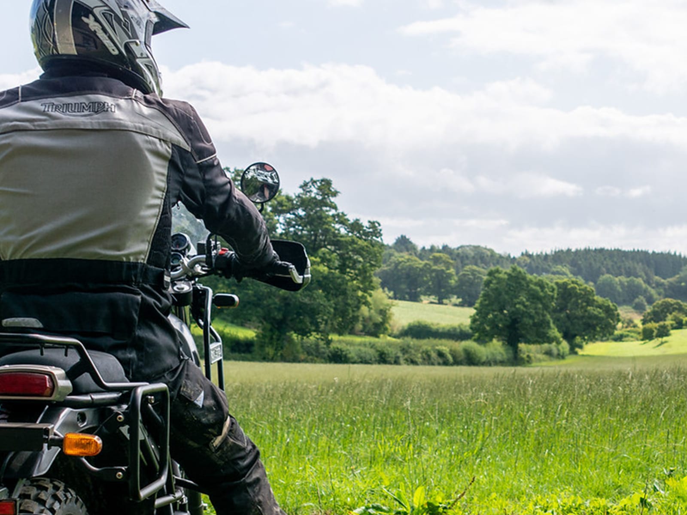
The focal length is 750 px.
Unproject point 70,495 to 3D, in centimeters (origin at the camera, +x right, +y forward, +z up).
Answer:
(-70, 196, -61)

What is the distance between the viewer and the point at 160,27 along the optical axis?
2866 mm

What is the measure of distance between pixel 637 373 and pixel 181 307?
8908mm

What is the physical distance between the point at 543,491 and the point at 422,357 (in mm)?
52387

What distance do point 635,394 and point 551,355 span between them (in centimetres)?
6447

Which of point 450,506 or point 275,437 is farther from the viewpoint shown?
point 275,437

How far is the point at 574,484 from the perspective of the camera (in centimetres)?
520

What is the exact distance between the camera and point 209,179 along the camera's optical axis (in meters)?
2.53

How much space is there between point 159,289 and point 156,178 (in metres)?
0.34

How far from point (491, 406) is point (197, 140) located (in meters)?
6.19

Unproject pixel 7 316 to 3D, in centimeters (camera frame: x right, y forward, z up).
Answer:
(-95, 215, -17)

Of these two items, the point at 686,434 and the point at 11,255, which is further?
the point at 686,434

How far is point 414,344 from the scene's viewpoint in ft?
192

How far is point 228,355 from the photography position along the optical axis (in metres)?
53.1

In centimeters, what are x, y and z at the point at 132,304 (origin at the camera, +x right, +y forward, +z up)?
(-60, 216, -13)

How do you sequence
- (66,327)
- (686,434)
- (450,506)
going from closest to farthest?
(66,327) → (450,506) → (686,434)

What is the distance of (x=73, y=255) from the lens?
216 cm

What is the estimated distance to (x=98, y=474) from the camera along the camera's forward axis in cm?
189

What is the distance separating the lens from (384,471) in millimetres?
5531

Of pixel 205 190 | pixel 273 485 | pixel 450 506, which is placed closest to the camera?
pixel 205 190

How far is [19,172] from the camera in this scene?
221 cm

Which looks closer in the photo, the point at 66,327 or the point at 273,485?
the point at 66,327

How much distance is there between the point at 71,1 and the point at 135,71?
296 mm
